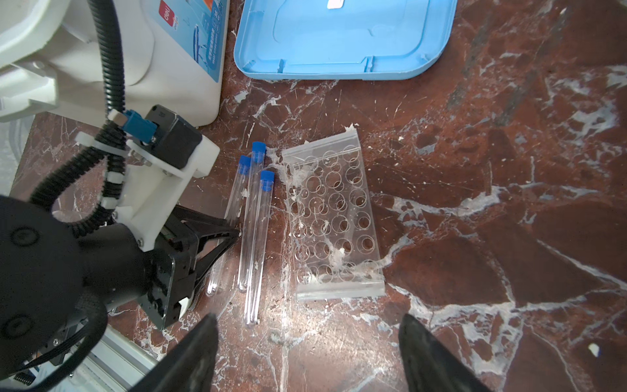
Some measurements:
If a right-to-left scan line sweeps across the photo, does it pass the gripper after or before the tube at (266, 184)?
Before.
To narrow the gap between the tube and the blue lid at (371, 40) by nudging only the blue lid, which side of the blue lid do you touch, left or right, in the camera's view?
Right.
